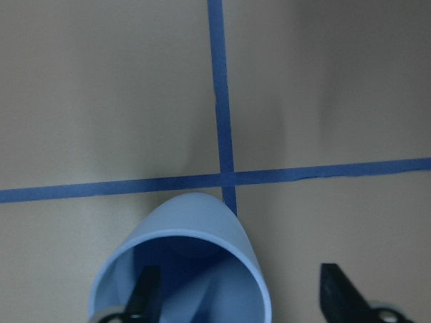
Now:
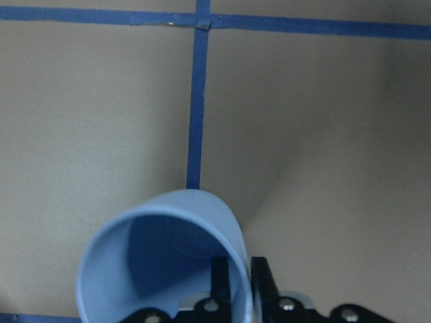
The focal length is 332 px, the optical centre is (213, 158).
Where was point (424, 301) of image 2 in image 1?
out of view
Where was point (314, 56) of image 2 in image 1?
out of view
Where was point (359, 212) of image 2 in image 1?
out of view
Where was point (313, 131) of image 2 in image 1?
out of view
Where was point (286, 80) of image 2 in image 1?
out of view
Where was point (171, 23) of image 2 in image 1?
out of view
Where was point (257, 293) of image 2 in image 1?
on the gripper
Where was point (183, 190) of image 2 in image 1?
out of view
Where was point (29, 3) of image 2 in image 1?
[394, 157]
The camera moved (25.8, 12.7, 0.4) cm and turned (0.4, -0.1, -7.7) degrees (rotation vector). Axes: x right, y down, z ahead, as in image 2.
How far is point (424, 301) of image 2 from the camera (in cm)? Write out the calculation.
Same point in image 1: out of view, so can't triangulate
Depth ≈ 25.5 cm
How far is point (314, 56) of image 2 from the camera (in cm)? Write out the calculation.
Same point in image 1: out of view, so can't triangulate
Depth ≈ 23.2 cm
